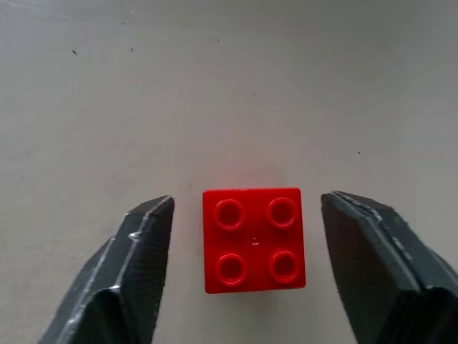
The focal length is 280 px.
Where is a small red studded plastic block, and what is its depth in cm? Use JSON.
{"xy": [253, 236], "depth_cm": 9.6}
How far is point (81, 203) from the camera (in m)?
0.113
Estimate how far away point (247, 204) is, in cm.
9.7
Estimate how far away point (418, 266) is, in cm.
6.0
